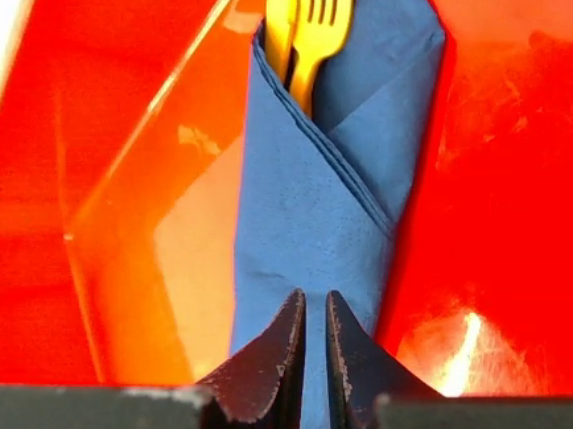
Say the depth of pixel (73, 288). 40.3 centimeters.
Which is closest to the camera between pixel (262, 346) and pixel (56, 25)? Pixel (262, 346).
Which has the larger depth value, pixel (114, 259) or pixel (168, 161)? Pixel (114, 259).
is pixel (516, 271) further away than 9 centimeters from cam Yes.
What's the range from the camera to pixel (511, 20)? 13.8 centimeters.
